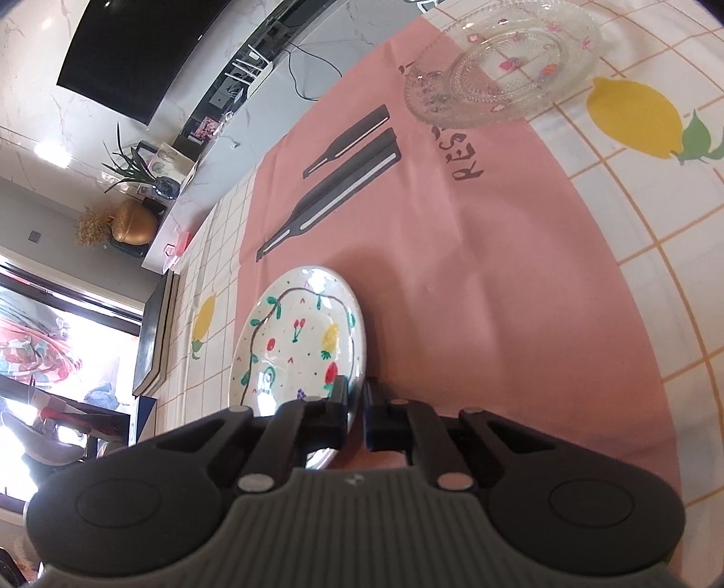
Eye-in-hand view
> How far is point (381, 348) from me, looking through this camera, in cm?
17.1 centimetres
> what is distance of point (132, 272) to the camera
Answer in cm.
220.4 centimetres
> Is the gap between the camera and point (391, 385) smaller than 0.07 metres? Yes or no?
no
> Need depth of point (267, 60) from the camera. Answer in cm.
125.2 centimetres
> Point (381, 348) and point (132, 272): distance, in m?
2.692 metres
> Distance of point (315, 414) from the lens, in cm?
9.8 centimetres
